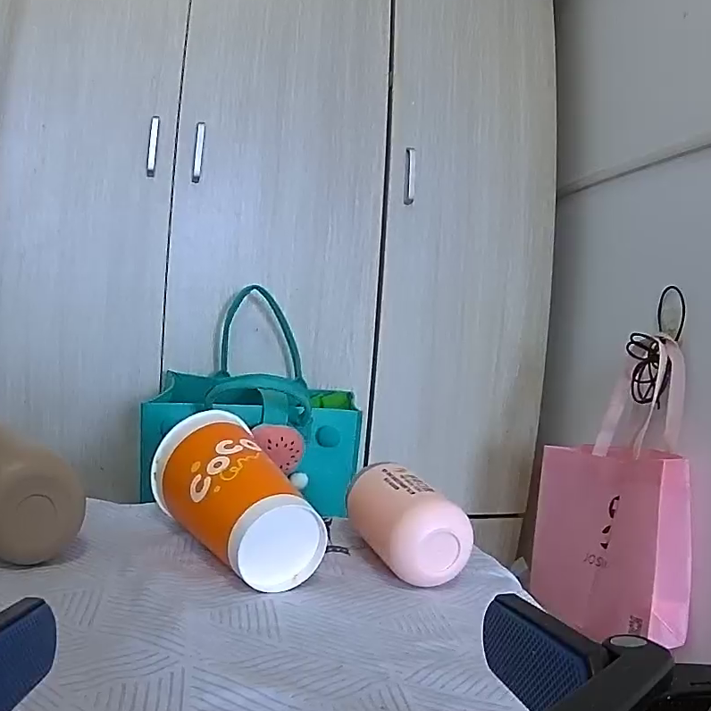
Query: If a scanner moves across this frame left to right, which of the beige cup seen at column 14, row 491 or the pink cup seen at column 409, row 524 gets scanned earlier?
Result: the beige cup
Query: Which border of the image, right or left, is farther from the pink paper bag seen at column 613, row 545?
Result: left
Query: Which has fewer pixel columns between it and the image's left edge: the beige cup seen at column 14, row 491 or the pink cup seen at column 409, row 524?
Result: the beige cup
